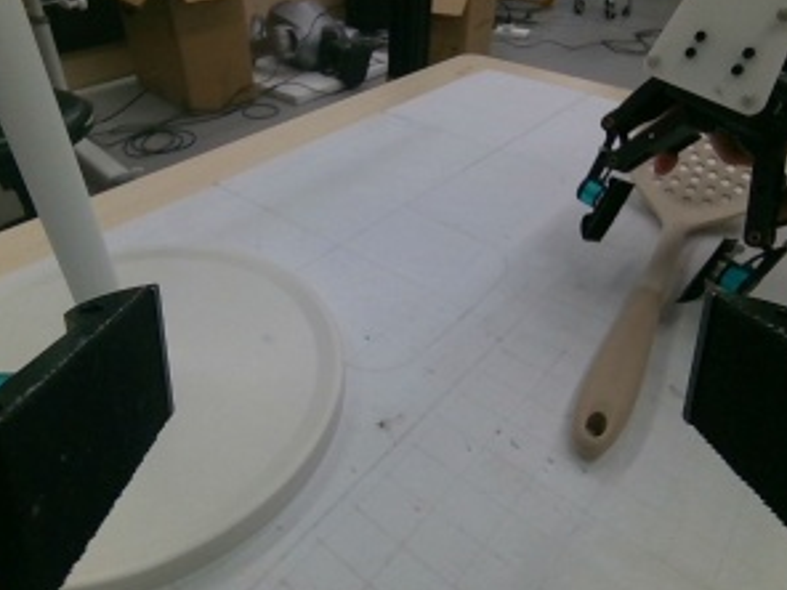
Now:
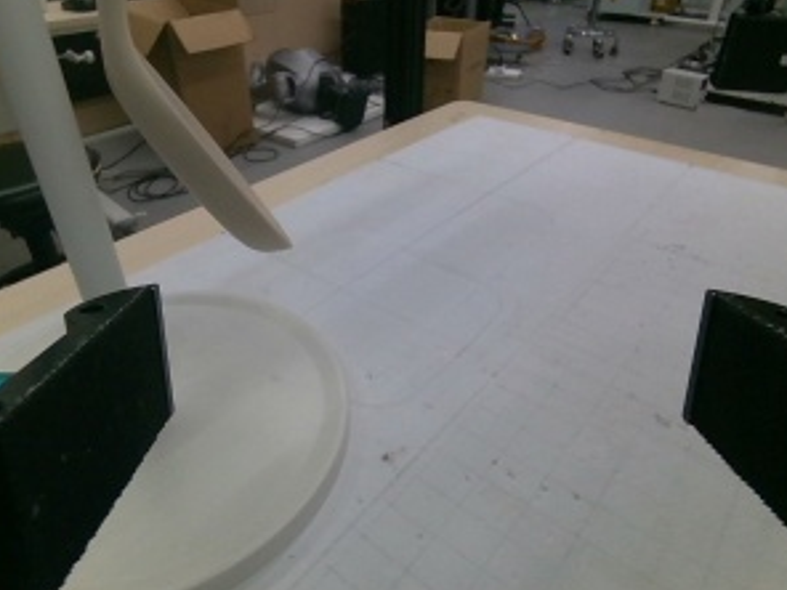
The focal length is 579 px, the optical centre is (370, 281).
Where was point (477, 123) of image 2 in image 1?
[485, 77]
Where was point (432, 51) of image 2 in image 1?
[438, 6]
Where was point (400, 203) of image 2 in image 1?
[403, 158]
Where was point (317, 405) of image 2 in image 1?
[311, 368]
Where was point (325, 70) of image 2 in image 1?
[328, 24]
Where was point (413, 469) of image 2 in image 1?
[411, 437]
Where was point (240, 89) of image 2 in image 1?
[240, 41]
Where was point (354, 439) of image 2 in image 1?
[350, 405]
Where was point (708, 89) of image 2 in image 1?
hidden
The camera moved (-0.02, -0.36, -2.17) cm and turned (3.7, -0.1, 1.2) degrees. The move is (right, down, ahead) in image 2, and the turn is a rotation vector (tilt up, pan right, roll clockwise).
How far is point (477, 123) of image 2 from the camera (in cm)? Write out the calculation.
In image 1: (485, 77)
Lens distortion: small
Without the rotation = (485, 77) rotated by (-3.7, 0.1, -1.2) degrees = (480, 116)
Disparity in y = 116 − 123 = -7 px, too small to triangulate
Depth by eye ≈ 69.6 cm
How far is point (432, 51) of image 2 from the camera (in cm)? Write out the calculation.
In image 1: (438, 6)
Lens distortion: small
Without the rotation = (438, 6) rotated by (-3.7, 0.1, -1.2) degrees = (432, 49)
Disparity in y = 49 − 51 = -2 px, too small to triangulate
Depth by eye ≈ 259.9 cm
